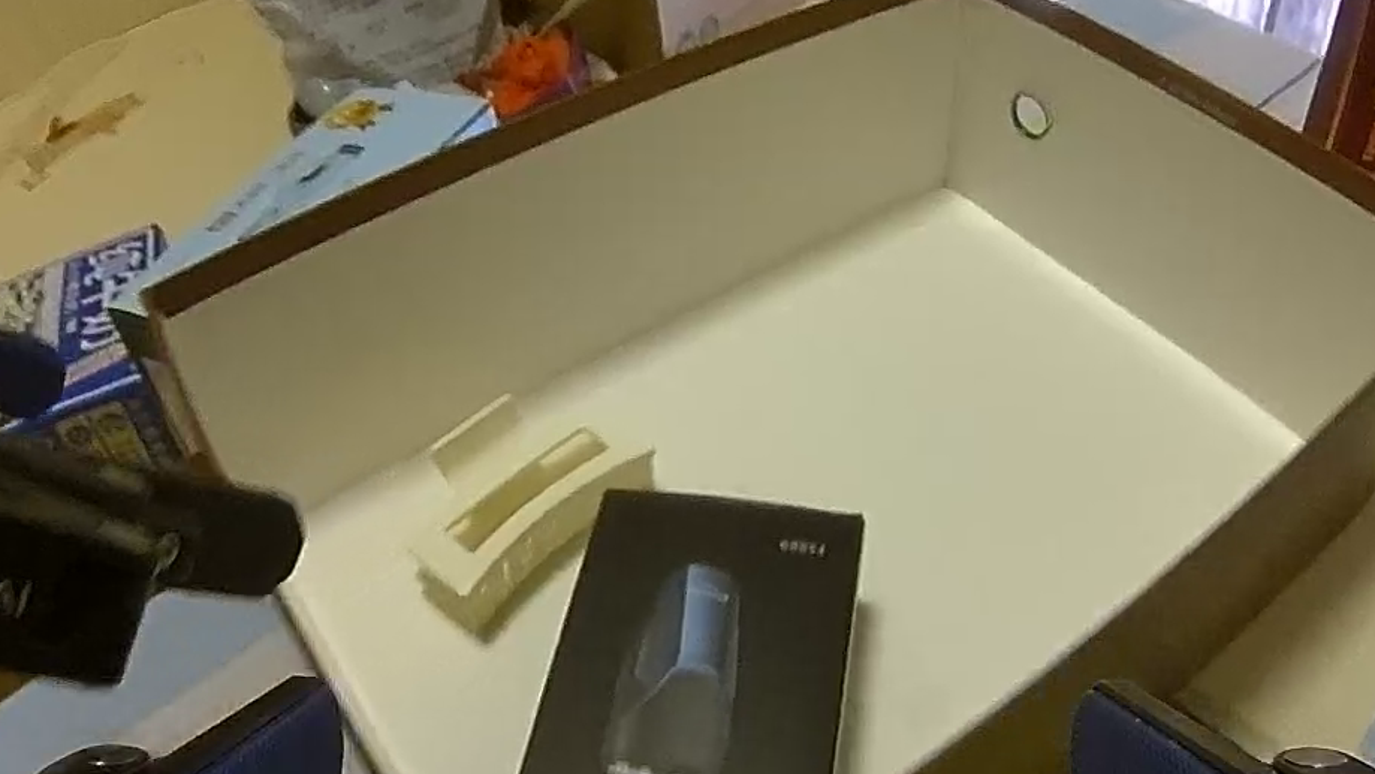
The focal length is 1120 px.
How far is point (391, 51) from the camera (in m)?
1.070
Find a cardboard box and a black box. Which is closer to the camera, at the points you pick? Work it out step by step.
Cardboard box: at (922, 253), depth ≈ 48.0 cm
Black box: at (681, 740), depth ≈ 27.8 cm
Compare the depths: 27.8 < 48.0
Answer: black box
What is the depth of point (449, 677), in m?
0.346
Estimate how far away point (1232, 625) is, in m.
0.314
